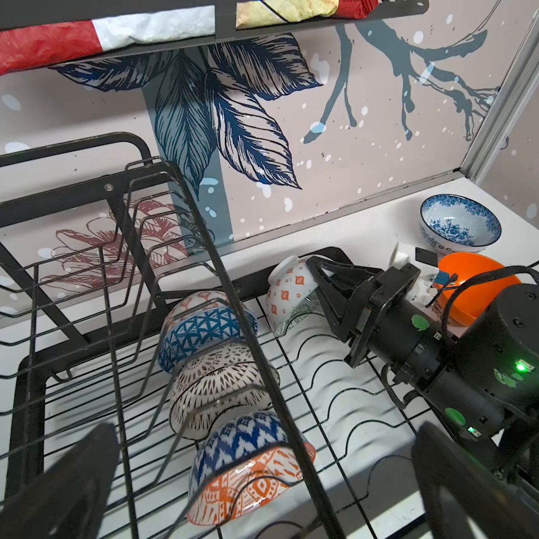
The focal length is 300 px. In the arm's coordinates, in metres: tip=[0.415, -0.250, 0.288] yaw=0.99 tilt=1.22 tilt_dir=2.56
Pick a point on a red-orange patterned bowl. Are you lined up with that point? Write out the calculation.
Red-orange patterned bowl: pixel (242, 470)
Spot straight below the gripper: (260, 523)
Error right in the image ≈ -0.014 m
Error up in the image ≈ 0.021 m
Image right, in the arm's axes = (cos(yaw), sin(yaw)) = (cos(0.99), sin(0.99)) = (0.549, 0.836)
Image up, in the arm's axes = (-sin(yaw), cos(yaw)) = (-0.836, 0.549)
Move = error right × image right + error up × image up = -0.014 × (0.549, 0.836) + 0.021 × (-0.836, 0.549) = (-0.025, 0.000) m
Target = tip + move = (0.415, -0.250) + (-0.025, 0.000) = (0.390, -0.250) m
Length of the move = √((-0.025)² + 0.000²) = 0.025 m
Lined up (within 0.02 m)? 0.025 ≥ 0.02, so no
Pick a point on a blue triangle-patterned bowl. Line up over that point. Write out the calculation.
Blue triangle-patterned bowl: pixel (201, 326)
Spot straight below the gripper: (260, 523)
Error right in the image ≈ -0.060 m
Error up in the image ≈ 0.139 m
Image right, in the arm's axes = (cos(yaw), sin(yaw)) = (cos(0.99), sin(0.99)) = (0.549, 0.836)
Image up, in the arm's axes = (-sin(yaw), cos(yaw)) = (-0.836, 0.549)
Move = error right × image right + error up × image up = -0.060 × (0.549, 0.836) + 0.139 × (-0.836, 0.549) = (-0.149, 0.026) m
Target = tip + move = (0.415, -0.250) + (-0.149, 0.026) = (0.266, -0.224) m
Length of the move = √((-0.149)² + 0.026²) = 0.151 m
Lined up before moving (within 0.02 m)? 0.151 ≥ 0.02, so no
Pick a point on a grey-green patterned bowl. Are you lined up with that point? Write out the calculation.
Grey-green patterned bowl: pixel (287, 288)
Spot straight below the gripper: (260, 523)
Error right in the image ≈ 0.030 m
Error up in the image ≈ 0.186 m
Image right, in the arm's axes = (cos(yaw), sin(yaw)) = (cos(0.99), sin(0.99)) = (0.549, 0.836)
Image up, in the arm's axes = (-sin(yaw), cos(yaw)) = (-0.836, 0.549)
Move = error right × image right + error up × image up = 0.030 × (0.549, 0.836) + 0.186 × (-0.836, 0.549) = (-0.139, 0.127) m
Target = tip + move = (0.415, -0.250) + (-0.139, 0.127) = (0.276, -0.123) m
Length of the move = √((-0.139)² + 0.127²) = 0.188 m
Lined up (within 0.02 m)? 0.188 ≥ 0.02, so no
